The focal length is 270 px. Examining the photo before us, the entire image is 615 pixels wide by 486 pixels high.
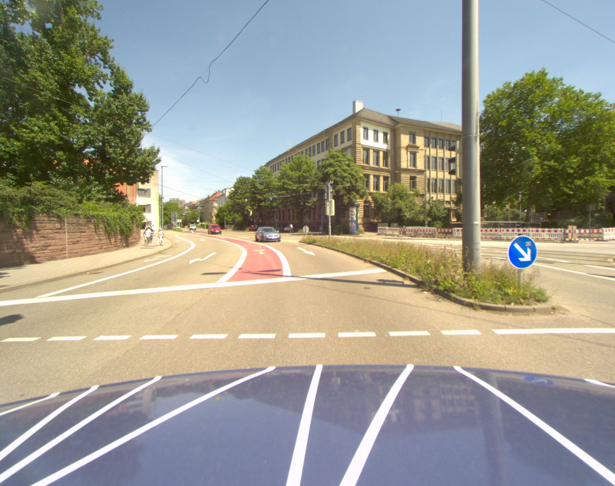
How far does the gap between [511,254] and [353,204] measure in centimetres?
3340

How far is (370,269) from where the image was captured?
9.42 metres

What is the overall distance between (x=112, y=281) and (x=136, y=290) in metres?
2.34

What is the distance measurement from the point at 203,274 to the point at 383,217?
38809 mm

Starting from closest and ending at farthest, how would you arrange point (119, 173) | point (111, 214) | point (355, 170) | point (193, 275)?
point (193, 275), point (111, 214), point (119, 173), point (355, 170)

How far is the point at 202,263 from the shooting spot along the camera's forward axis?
1306 cm

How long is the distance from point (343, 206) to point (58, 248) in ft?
103

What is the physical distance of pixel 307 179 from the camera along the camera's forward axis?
47132 mm

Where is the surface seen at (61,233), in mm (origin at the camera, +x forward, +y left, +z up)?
(13915, 12118, 493)

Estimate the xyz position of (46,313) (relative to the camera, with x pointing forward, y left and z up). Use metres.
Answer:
(6.06, 5.51, -1.49)

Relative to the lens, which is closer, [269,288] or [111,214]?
[269,288]

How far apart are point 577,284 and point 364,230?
3903 cm

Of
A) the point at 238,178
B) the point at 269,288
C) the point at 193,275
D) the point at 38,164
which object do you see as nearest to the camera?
the point at 269,288

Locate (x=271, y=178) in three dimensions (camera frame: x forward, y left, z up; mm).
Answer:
(64855, 8632, 15759)

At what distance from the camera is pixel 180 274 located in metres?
10.1

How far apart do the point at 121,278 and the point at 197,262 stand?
3.87m

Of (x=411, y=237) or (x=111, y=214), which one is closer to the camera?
(x=111, y=214)

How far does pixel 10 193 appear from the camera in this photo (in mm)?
14347

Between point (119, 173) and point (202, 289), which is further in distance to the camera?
point (119, 173)

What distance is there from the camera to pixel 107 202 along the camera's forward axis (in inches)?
965

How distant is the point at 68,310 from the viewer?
6.18 metres

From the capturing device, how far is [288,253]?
15.6m

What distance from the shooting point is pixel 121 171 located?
78.8ft
